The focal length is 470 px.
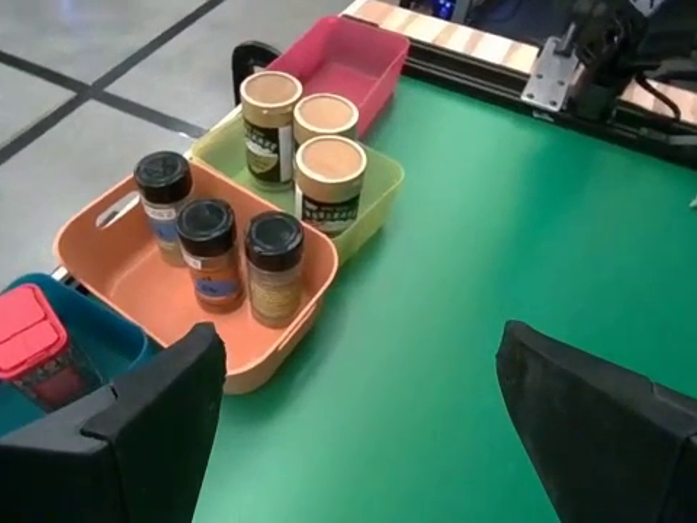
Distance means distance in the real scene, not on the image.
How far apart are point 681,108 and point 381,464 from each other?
663mm

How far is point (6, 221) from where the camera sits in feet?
4.939

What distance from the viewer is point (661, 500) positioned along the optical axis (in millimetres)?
64

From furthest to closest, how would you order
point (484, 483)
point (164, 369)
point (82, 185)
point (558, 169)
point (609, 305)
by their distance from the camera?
point (82, 185), point (558, 169), point (609, 305), point (484, 483), point (164, 369)

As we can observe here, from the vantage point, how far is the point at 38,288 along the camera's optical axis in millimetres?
326

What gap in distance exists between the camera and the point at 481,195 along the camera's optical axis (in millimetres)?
547

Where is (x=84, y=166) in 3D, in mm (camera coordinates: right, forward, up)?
(-986, 1689, 356)

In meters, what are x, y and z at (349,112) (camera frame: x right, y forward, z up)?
(0.000, 0.433, 0.136)

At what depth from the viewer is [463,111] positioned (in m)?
0.644

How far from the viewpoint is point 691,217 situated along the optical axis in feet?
1.822

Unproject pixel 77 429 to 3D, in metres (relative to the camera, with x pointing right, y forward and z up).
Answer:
(-0.035, 0.058, -0.022)

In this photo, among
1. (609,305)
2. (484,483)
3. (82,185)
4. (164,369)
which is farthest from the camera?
(82,185)

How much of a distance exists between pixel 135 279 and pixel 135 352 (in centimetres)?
8.8

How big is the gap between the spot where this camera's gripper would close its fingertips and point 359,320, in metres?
0.325

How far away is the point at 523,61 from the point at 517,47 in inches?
1.79

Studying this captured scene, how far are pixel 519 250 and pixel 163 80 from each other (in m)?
2.008

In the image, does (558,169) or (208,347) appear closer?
(208,347)

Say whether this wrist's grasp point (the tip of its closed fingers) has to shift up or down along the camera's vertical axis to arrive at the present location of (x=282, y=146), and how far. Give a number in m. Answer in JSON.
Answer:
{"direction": "up", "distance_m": 0.134}

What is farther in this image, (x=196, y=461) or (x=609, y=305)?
(x=609, y=305)

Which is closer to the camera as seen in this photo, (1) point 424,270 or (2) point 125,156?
(1) point 424,270

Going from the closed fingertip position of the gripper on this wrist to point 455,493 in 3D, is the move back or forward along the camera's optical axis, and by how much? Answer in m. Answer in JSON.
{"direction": "forward", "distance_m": 0.241}

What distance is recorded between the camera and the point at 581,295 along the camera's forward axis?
47.3cm

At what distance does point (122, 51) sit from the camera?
7.093 feet

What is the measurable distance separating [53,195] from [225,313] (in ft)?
5.023

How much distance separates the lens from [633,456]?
68 mm

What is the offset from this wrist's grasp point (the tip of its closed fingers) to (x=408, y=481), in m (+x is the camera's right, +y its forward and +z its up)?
(0.042, 0.242, -0.144)

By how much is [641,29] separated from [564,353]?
1.876 feet
